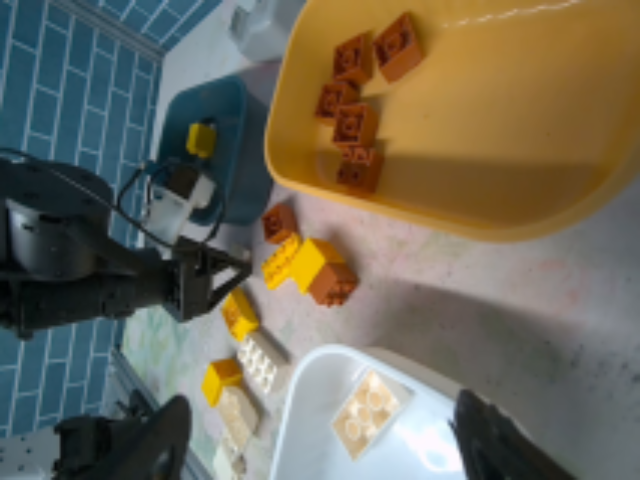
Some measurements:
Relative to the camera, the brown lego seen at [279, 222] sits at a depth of 0.302 meters.
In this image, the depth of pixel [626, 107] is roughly 0.152 meters.
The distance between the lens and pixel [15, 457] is 0.326 meters.
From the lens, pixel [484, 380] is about 0.177 meters away.
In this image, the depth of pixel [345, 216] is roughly 0.268 meters.
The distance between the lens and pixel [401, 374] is 0.148 meters.
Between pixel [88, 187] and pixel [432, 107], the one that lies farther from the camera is pixel [432, 107].
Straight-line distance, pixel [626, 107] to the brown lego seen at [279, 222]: 0.265 meters.
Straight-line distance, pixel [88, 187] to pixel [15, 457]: 0.400 meters.
